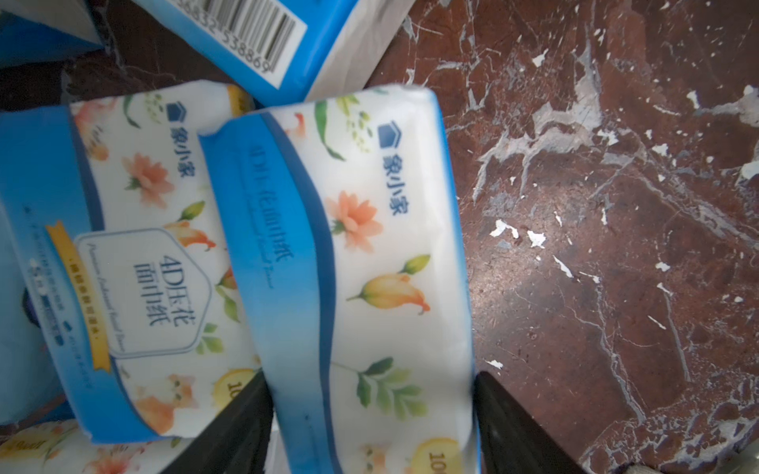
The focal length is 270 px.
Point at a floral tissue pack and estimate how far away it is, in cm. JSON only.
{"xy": [369, 247], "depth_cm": 7.3}
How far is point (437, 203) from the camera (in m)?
0.072
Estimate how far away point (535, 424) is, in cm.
6.9
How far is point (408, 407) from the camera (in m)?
0.082
